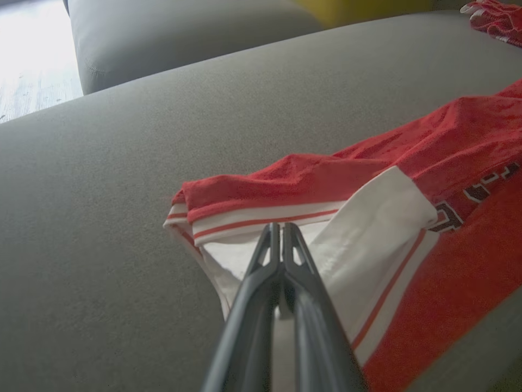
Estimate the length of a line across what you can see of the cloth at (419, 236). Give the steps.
Physical span ≈ 17.4 cm
Opposite edges: (387, 132), (452, 343)
Span in pixels = √((452 − 387)² + (343 − 132)²) = 221 px
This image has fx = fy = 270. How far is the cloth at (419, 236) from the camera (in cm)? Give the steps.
Depth = focal length × physical span ÷ span in pixels = 270 × 17.4 ÷ 221 = 21.3 cm
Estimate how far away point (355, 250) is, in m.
0.151
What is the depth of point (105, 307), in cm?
16.7
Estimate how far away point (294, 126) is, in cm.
26.8
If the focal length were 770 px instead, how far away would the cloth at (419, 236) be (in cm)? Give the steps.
Depth = focal length × physical span ÷ span in pixels = 770 × 17.4 ÷ 221 = 60.6 cm
